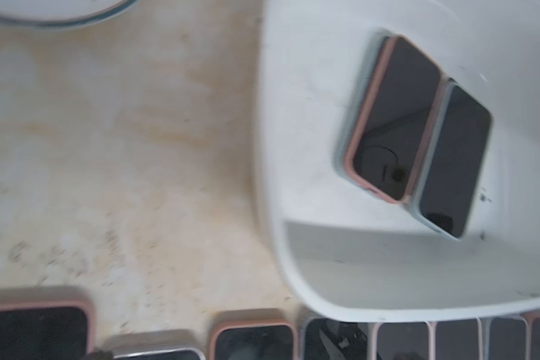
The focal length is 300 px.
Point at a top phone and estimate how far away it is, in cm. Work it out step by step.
Position in the image: (392, 126)
Edge pixels: (371, 191), (419, 50)
Apparent span = sqrt((419 - 371)^2 + (191 - 50)^2) = 149 px
True span ≈ 14.5 cm
Distance = focal length * true span / apparent span = 300 * 14.5 / 149 = 29.2 cm
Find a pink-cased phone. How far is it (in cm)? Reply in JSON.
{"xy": [387, 50], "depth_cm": 29.1}
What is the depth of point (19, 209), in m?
0.192
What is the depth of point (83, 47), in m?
0.212
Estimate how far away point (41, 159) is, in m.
0.198
